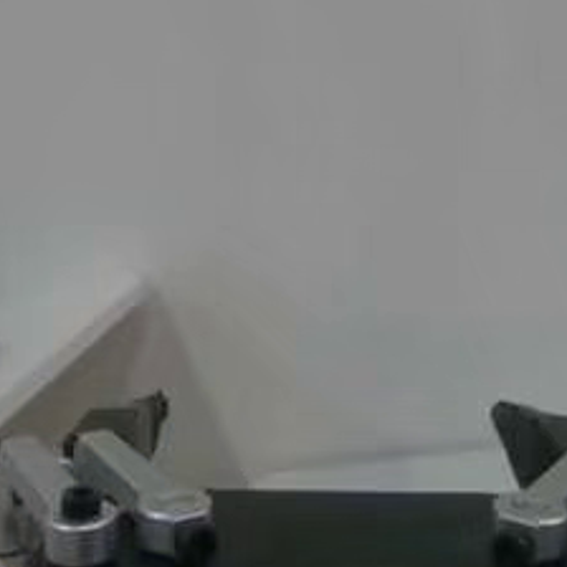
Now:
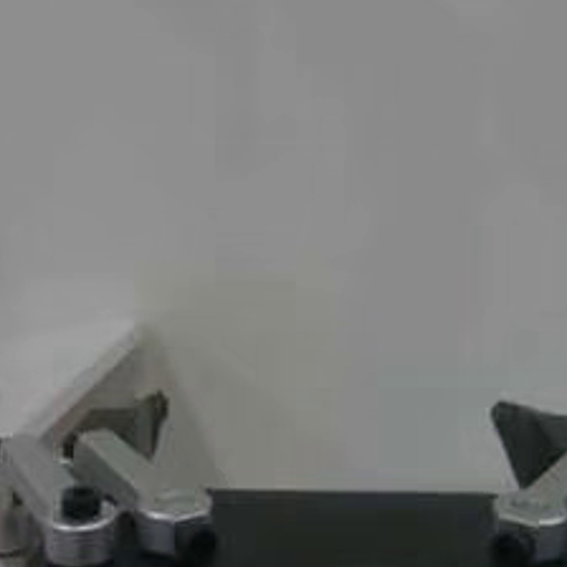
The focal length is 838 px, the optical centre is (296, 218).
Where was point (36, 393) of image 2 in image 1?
[42, 346]
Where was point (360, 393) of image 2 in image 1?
[361, 349]
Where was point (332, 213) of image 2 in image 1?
[334, 172]
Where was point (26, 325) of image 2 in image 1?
[33, 282]
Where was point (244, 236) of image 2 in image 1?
[246, 194]
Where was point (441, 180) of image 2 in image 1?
[442, 139]
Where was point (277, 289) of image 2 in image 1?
[279, 247]
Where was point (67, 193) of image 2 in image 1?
[72, 152]
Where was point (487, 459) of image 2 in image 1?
[484, 414]
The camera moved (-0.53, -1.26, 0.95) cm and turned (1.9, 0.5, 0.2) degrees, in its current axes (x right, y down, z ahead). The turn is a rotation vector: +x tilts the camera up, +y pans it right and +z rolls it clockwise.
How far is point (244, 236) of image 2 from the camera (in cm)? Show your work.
In image 1: (246, 194)
Lens distortion: small
Corrected for the turn = (246, 194) rotated by (-1.9, -0.5, -0.2) degrees = (239, 222)
Shift in y = 222 - 236 = -14 px
Pixels from centre = 222 - 218 = 4 px
Depth = (focal length × move down - pixels from centre × move ahead) / shift = (838 × (-1.26) - 4 × 0.95) / (-14) = (-1055.88 - 3.8) / (-14) = -1059.68 / (-14) = 75.7 cm
